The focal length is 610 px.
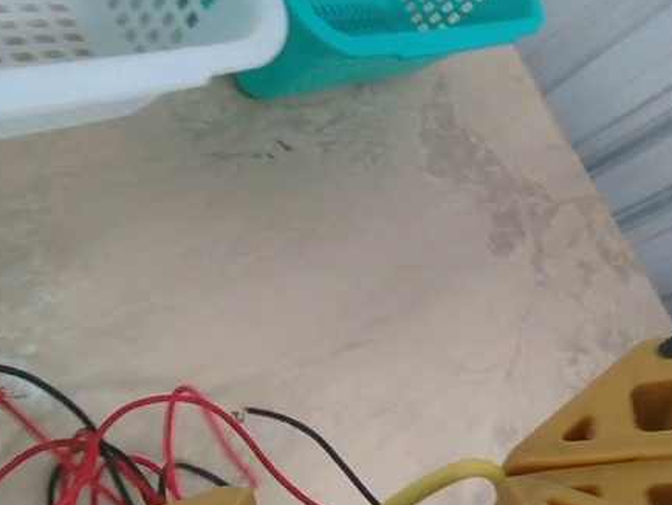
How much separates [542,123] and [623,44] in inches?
5.09

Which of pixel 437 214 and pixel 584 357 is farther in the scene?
pixel 584 357

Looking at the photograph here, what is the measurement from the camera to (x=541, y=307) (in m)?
0.505

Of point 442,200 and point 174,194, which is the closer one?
point 174,194

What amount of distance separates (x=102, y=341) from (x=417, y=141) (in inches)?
11.74

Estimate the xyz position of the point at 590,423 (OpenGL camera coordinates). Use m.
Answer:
(0.045, -0.030, -0.103)

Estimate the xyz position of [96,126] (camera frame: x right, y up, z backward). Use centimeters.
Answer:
(-12.9, 6.8, -33.7)

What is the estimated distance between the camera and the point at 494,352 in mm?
450

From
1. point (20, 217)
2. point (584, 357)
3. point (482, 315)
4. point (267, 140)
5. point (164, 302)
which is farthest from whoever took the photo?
point (584, 357)

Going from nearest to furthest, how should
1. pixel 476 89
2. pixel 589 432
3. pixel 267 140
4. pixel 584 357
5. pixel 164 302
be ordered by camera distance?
pixel 589 432
pixel 164 302
pixel 267 140
pixel 584 357
pixel 476 89

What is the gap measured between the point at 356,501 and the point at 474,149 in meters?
0.327

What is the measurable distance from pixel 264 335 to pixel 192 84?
0.485 ft

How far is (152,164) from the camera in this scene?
1.140 feet

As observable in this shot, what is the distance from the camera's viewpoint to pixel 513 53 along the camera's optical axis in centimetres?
64.5

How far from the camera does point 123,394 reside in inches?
11.38

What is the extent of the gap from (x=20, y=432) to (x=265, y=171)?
20.6 centimetres

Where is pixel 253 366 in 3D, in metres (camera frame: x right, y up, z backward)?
(-0.045, -0.063, -0.334)

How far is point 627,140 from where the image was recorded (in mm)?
670

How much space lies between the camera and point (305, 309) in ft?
1.208

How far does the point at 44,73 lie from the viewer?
0.214 metres

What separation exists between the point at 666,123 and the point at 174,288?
565 millimetres

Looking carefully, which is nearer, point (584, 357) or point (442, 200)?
point (442, 200)

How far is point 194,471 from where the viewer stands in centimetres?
29.3
